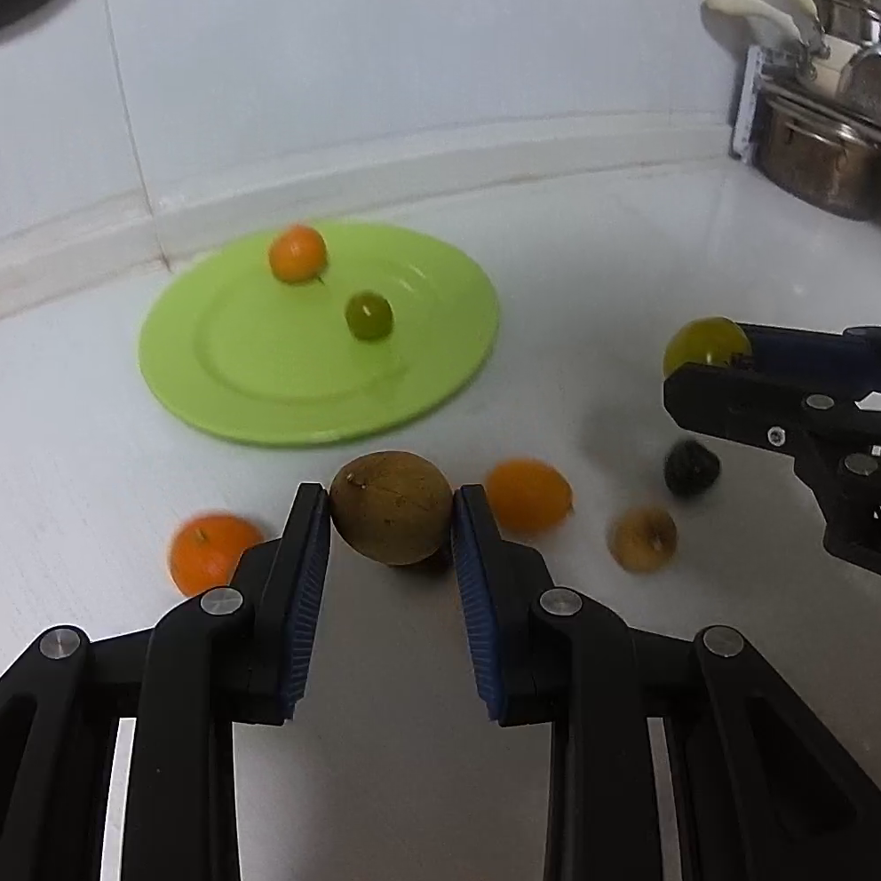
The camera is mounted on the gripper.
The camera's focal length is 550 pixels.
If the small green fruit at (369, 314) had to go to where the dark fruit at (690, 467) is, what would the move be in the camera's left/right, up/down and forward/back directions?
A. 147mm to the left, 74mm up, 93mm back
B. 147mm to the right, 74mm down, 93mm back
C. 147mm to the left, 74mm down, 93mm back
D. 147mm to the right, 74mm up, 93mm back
B.
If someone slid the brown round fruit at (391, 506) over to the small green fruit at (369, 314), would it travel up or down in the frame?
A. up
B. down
A.
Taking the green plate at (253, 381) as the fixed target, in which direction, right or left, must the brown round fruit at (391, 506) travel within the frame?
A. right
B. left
B.
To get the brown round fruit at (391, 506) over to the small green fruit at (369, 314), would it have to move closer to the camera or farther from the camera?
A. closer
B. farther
B.
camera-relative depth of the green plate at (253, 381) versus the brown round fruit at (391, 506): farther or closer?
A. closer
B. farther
B.
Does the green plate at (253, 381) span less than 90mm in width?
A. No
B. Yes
A.
